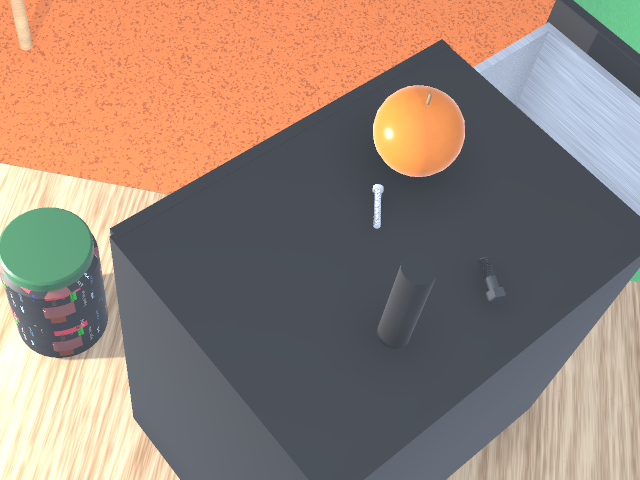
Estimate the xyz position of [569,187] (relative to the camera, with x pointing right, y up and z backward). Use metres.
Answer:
(0.188, 0.039, -0.706)

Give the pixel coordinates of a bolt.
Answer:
[377,204]

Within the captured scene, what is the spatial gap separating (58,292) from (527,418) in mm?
480

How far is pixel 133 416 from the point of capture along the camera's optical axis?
904 mm

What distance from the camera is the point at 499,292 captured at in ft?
2.080

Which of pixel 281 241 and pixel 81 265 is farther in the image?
pixel 81 265

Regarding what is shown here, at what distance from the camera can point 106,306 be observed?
36.88 inches

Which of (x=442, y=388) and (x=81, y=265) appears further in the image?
(x=81, y=265)

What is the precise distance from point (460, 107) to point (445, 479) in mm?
375

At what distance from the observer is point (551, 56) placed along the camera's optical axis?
86.7 centimetres

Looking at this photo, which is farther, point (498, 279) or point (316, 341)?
point (498, 279)

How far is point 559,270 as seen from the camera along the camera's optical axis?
665 mm

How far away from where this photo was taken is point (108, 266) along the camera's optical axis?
39.16 inches

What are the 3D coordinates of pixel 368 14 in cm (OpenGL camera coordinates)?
(11.9, 55.6, -231.4)

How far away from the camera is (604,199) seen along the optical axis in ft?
2.310

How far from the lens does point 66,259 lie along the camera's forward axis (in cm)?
82.7

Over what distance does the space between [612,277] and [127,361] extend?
1.314 ft

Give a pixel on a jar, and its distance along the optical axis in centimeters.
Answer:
[53, 281], 81.5 centimeters

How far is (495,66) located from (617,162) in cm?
15.1
